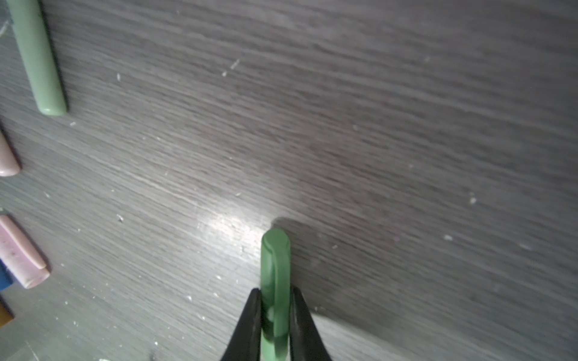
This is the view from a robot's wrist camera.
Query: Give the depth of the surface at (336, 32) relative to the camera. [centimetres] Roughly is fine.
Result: Close to 7 centimetres.
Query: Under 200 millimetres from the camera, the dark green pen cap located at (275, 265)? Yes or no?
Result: Yes
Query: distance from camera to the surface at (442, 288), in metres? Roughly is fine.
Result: I'd say 0.08 metres.
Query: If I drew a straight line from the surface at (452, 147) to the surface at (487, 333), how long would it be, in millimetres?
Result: approx 68 millimetres
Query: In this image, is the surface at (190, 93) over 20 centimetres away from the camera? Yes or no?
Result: No
